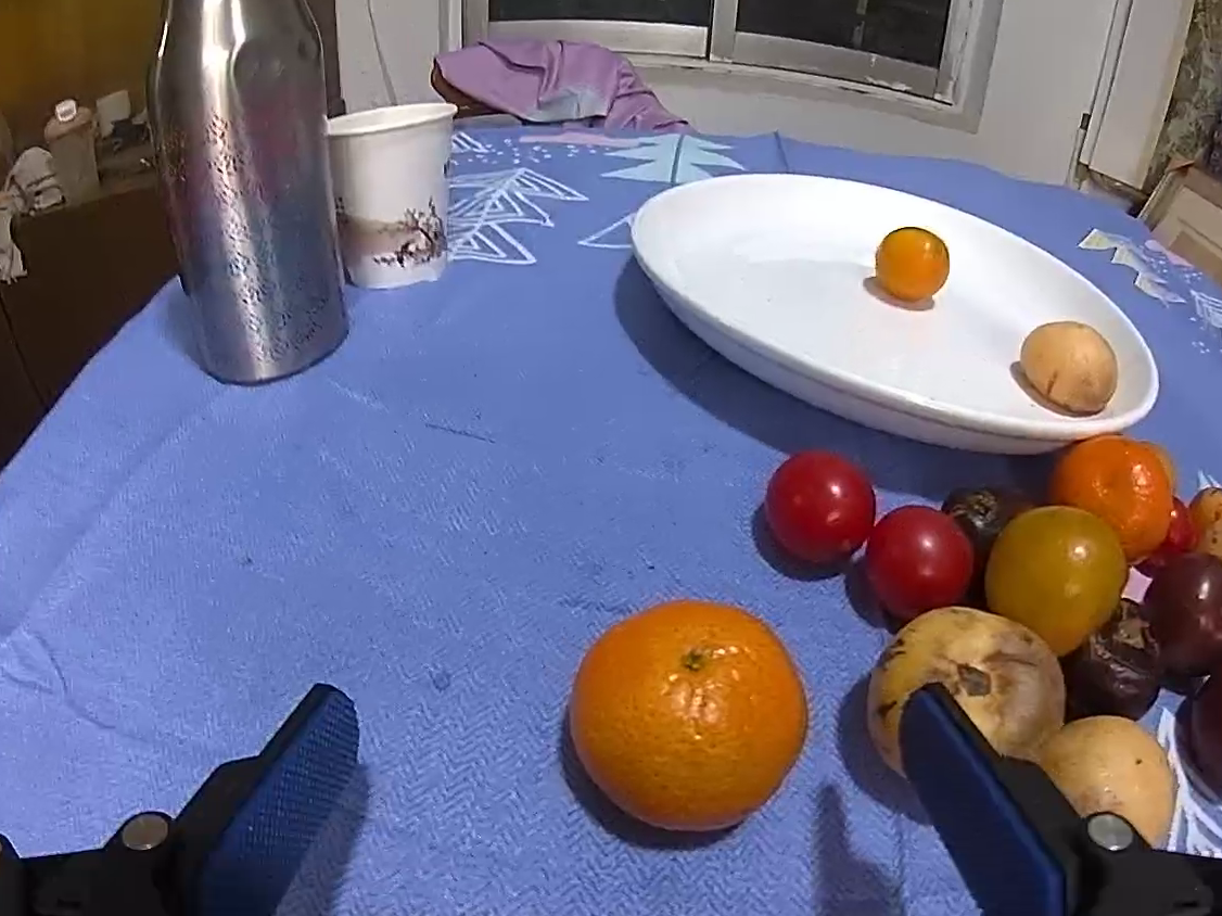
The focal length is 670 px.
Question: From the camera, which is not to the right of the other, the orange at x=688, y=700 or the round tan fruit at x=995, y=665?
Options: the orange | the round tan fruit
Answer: the orange

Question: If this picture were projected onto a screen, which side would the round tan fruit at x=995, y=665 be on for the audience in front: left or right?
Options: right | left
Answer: right

